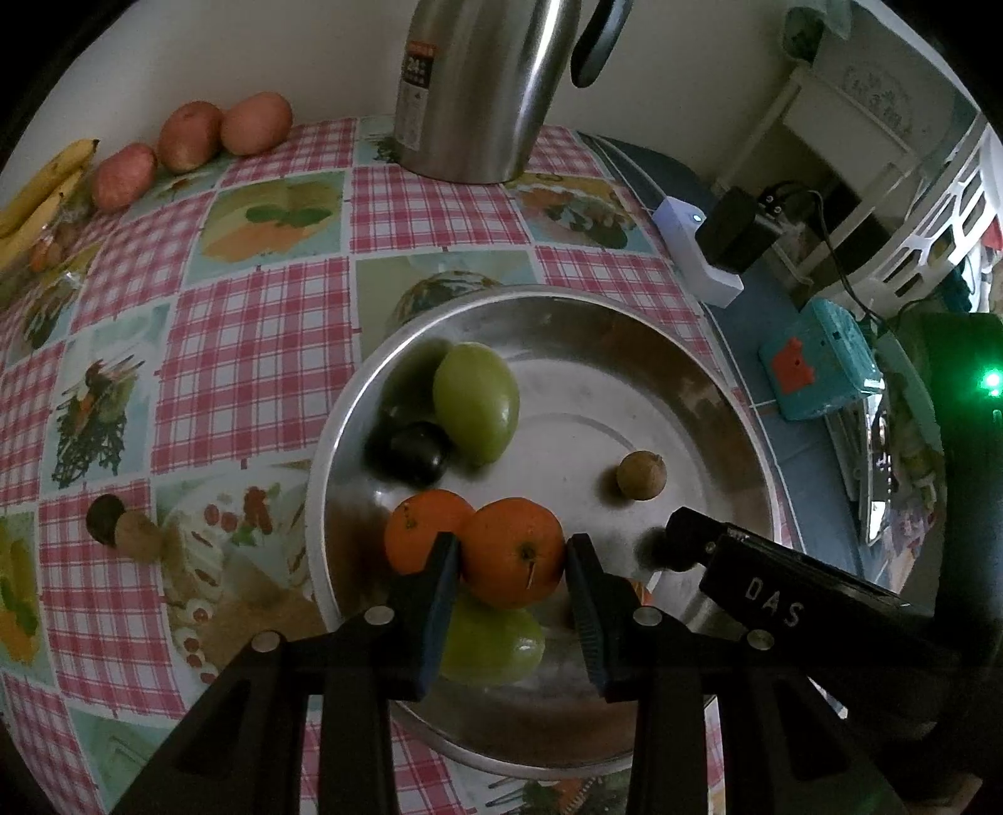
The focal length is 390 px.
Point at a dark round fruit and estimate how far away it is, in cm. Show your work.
Position in the image: (415, 448)
Edge pixels: (410, 483), (423, 421)
Apparent size = sqrt((423 - 410)^2 + (483 - 421)^2) = 63 px
Real size ≈ 2.7 cm
Distance = focal length * real size / apparent size = 390 * 2.7 / 63 = 16.7 cm
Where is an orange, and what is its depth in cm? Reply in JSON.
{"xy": [430, 513], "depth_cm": 13.7}
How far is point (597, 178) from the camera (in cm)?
31.3
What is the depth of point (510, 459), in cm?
18.6
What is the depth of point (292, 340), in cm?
17.8
